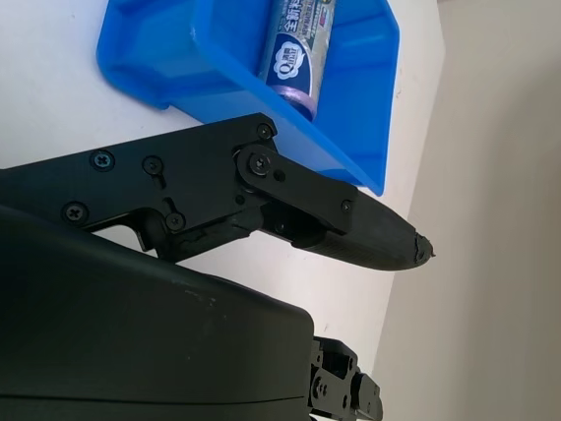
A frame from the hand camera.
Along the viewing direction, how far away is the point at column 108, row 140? 0.182 m or so.
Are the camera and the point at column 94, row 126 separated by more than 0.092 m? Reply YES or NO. YES.
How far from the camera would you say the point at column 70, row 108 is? 0.168 m, roughly.
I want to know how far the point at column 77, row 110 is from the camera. 0.170 m, roughly.
